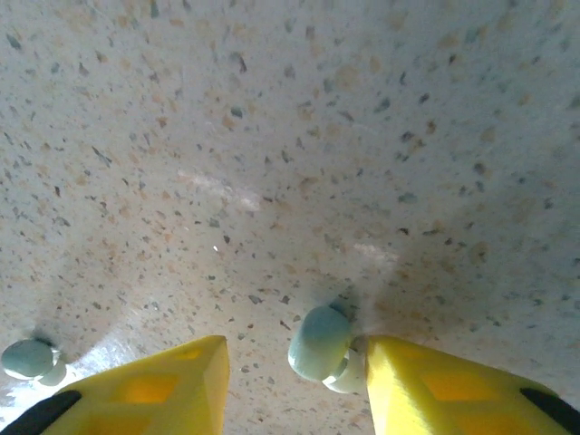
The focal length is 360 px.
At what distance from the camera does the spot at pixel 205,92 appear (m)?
0.080
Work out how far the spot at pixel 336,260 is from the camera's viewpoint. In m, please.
0.090
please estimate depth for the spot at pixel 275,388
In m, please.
0.123
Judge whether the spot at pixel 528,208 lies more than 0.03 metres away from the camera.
Yes.
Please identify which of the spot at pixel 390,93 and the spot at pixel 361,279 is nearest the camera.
spot at pixel 390,93
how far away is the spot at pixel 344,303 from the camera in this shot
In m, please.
0.096
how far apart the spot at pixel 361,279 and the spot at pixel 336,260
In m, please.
0.008
